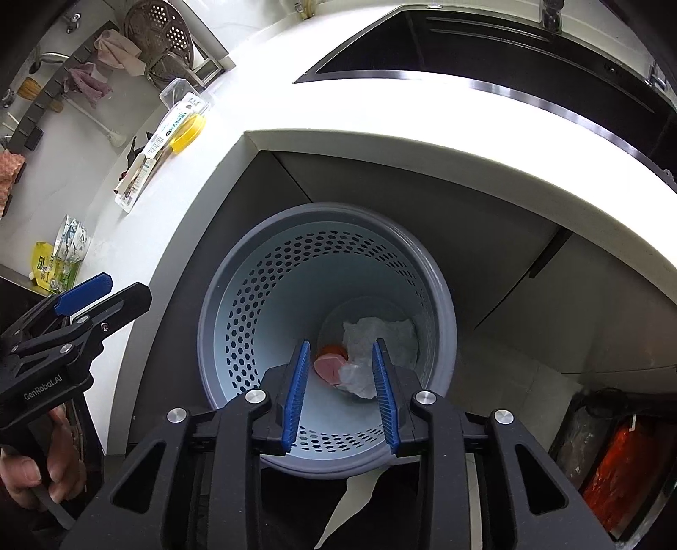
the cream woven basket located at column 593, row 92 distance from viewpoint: Not in this picture
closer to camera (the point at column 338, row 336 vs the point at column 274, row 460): The point at column 274, row 460
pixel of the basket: column 237, row 279
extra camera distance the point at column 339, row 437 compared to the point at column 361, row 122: 7.5 centimetres
